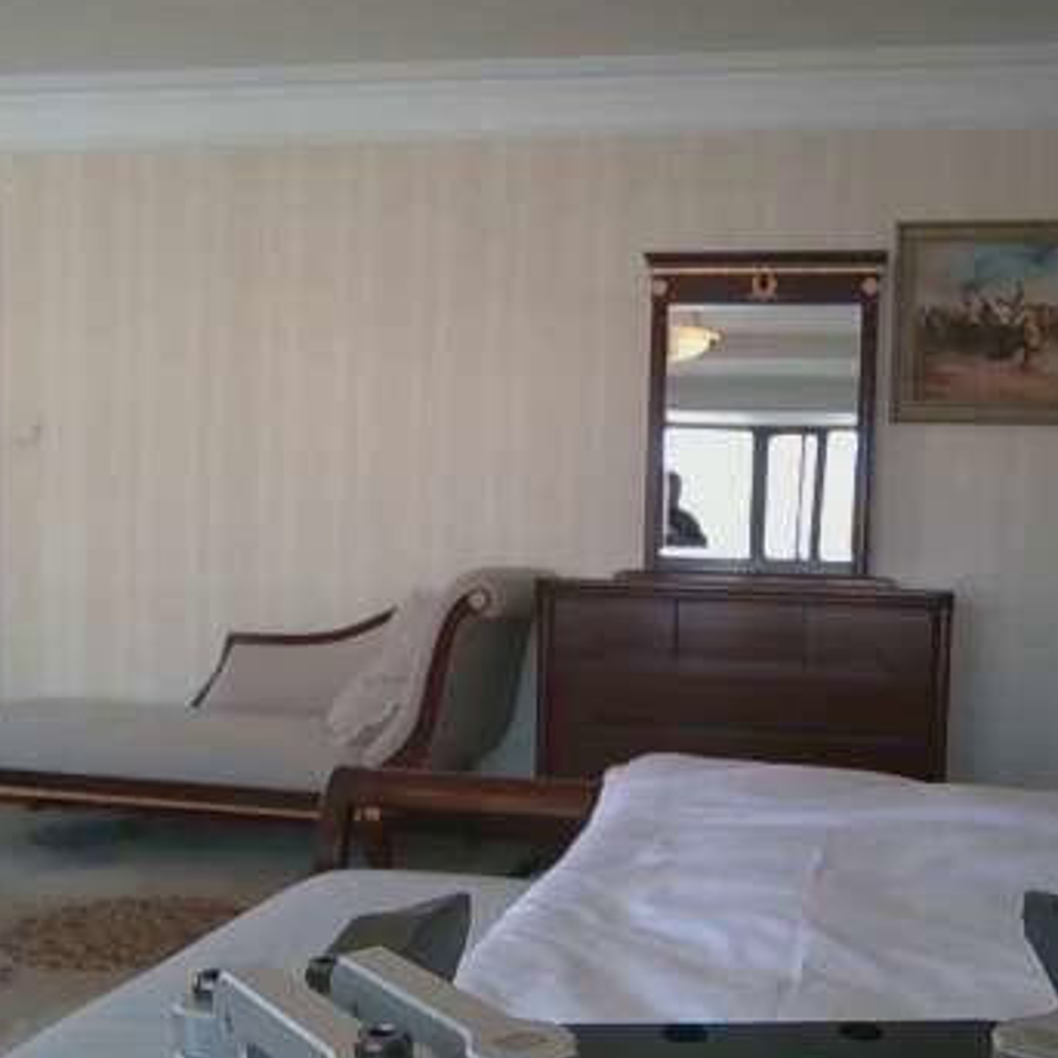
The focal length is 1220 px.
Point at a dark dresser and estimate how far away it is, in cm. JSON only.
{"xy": [818, 670], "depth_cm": 331.9}
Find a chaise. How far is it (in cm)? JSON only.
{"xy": [408, 686], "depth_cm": 327.2}
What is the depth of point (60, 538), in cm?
412.5
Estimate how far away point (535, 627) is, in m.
3.674
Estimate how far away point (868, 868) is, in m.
1.277
